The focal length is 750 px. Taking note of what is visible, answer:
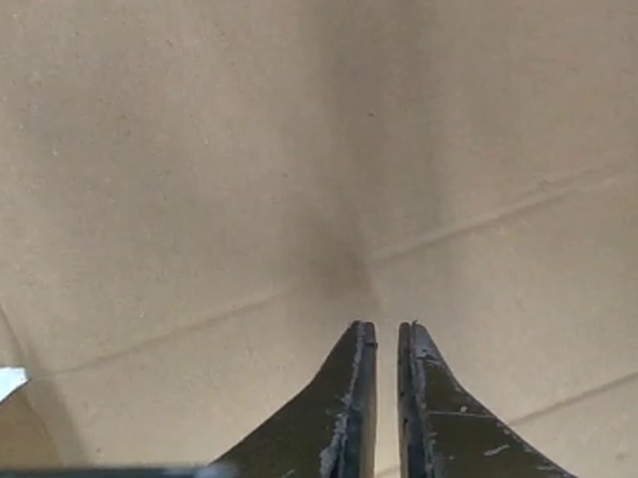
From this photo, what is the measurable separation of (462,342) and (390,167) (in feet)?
0.138

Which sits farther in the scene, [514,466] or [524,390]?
[524,390]

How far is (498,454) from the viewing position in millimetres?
82

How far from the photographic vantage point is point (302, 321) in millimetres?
155

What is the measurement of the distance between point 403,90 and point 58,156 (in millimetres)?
65

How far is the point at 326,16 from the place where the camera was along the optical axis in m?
0.139

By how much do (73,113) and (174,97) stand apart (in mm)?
18

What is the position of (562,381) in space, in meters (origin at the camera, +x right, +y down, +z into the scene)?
(0.056, 0.033, 0.166)

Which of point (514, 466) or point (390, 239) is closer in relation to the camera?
point (514, 466)

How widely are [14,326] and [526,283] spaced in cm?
10.3

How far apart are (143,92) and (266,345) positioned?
55 millimetres

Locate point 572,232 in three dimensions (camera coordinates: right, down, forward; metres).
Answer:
(0.055, -0.001, 0.157)

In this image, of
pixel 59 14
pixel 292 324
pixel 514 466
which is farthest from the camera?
pixel 292 324

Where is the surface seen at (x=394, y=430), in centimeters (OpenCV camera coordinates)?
(1.1, 2.7, 10.4)

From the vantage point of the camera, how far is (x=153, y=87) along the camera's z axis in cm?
13.9

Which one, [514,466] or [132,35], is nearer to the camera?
[514,466]

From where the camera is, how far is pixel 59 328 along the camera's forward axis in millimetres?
150

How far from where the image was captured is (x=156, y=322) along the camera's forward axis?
5.98 inches

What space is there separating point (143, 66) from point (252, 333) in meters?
0.056

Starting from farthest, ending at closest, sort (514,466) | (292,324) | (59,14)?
(292,324) > (59,14) > (514,466)

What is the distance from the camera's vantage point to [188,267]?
0.490 ft

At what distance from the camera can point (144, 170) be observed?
143 millimetres

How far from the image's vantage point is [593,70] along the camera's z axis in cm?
14.7
